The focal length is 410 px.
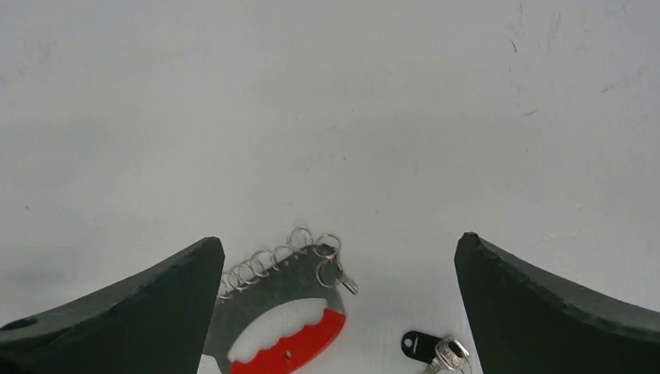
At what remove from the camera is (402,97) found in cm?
38.3

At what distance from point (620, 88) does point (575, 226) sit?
129mm

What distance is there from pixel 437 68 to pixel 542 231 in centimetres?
17.5

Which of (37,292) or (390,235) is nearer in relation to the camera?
(390,235)

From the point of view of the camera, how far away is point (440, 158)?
36.0 centimetres

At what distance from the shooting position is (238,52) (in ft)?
1.444

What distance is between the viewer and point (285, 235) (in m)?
0.374

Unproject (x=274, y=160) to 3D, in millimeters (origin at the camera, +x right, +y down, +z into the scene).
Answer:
(-54, -25, 396)

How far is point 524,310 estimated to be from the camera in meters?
0.093

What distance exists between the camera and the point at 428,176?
0.358m

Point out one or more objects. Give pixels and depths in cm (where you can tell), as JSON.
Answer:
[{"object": "keyring", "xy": [273, 317]}, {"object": "key", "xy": [449, 355], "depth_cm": 31.6}]

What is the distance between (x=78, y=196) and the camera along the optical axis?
0.439 m

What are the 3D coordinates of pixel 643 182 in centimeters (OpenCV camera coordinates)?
(25.4, -0.4, 31.7)

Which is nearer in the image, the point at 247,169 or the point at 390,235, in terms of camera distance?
the point at 390,235

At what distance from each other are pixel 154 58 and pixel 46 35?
169mm

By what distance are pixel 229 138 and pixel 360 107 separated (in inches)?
5.37

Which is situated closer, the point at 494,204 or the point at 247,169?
the point at 494,204

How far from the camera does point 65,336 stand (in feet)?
0.216
